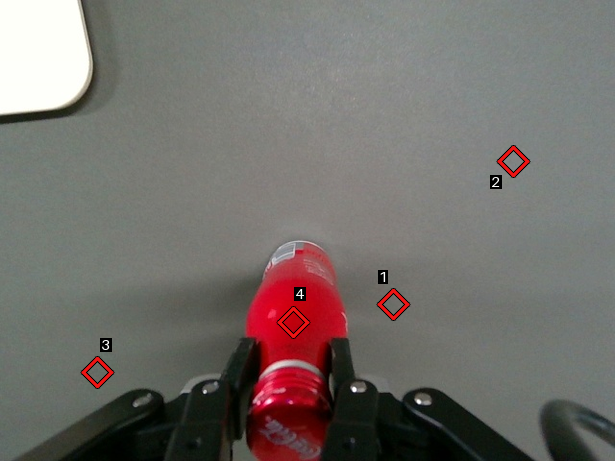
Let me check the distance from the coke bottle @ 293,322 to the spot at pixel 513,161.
237 mm

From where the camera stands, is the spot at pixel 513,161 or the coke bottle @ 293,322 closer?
the coke bottle @ 293,322

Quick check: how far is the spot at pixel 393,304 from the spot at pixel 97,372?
242 mm

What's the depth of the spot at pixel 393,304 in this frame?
298 mm

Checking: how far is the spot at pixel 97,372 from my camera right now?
292 mm

